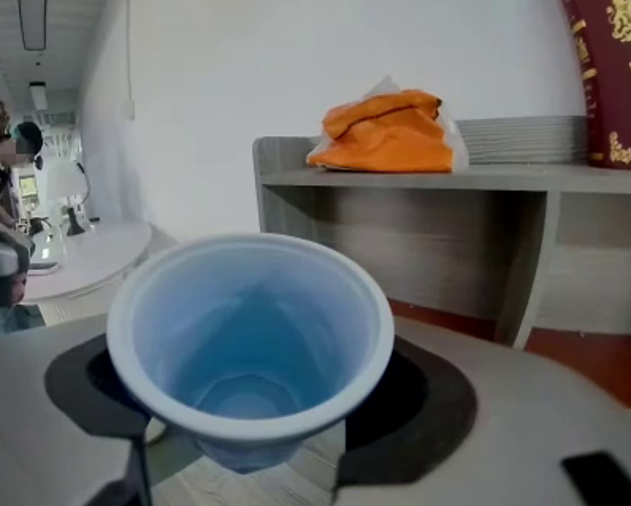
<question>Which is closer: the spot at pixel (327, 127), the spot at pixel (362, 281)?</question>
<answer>the spot at pixel (362, 281)</answer>
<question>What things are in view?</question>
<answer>Cup, orange bundle, grey shelf, dark red object, lamp, tables</answer>
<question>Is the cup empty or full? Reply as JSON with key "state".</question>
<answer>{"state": "empty"}</answer>
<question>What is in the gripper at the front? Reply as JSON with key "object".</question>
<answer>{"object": "cup"}</answer>
